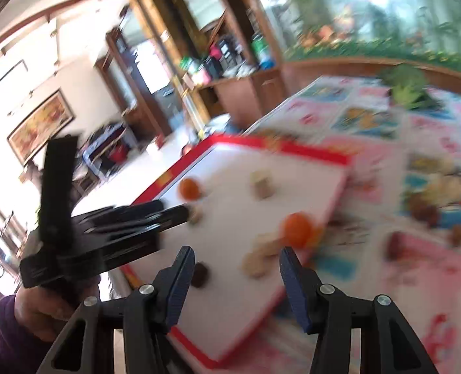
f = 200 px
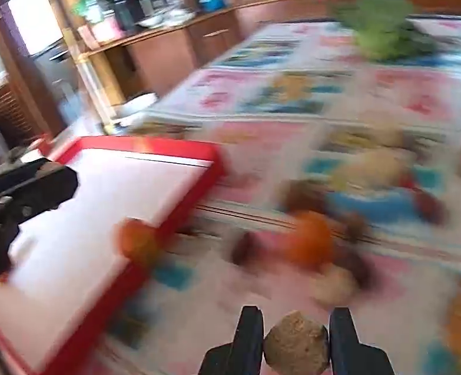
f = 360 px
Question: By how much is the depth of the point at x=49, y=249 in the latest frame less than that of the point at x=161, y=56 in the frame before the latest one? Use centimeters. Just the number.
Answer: 147

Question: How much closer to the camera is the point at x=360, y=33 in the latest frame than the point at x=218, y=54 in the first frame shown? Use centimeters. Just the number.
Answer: 111

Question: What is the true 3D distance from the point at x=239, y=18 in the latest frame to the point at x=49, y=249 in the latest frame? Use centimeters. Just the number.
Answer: 141

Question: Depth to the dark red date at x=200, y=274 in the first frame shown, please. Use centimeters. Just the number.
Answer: 19

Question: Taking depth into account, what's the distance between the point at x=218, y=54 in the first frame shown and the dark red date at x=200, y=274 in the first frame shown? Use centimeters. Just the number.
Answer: 188

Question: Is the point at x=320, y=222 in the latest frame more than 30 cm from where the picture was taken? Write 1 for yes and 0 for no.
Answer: 0

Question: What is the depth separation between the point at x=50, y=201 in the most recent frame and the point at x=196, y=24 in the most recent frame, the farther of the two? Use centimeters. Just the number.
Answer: 133

